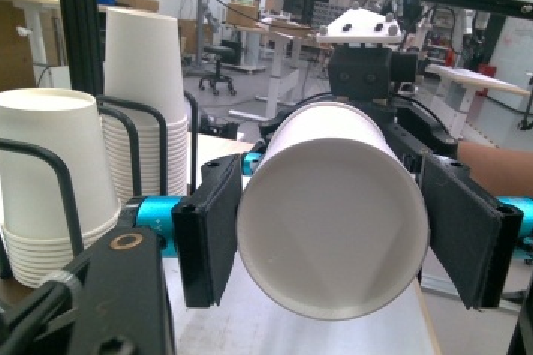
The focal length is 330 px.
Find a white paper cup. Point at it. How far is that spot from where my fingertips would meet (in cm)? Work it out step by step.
Where the fingertips would meet: at (332, 193), depth ≈ 11.2 cm
White paper cup: at (331, 217), depth ≈ 9.1 cm
Forward = object depth - fingertip depth = 9.1 - 11.2 = -2.1 cm
Right of the fingertips ≈ -0.2 cm
Down from the fingertips ≈ 0.6 cm
Straight-line distance = sqrt(forward^2 + right^2 + down^2) = sqrt((-2.1)^2 + (-0.2)^2 + 0.6^2) = 2.2 cm
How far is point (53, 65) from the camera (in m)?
1.80
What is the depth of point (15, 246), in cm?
22.2
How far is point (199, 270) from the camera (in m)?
0.08
